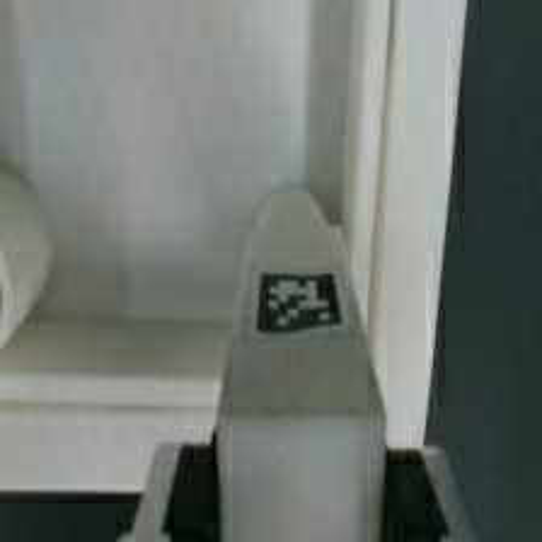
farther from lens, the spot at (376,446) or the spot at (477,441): spot at (477,441)
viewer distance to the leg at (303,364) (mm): 76
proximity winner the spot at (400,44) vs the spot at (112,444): spot at (400,44)
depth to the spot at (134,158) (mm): 146
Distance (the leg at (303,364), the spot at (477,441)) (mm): 139
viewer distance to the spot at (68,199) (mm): 149
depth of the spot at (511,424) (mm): 176
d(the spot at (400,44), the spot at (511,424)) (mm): 122
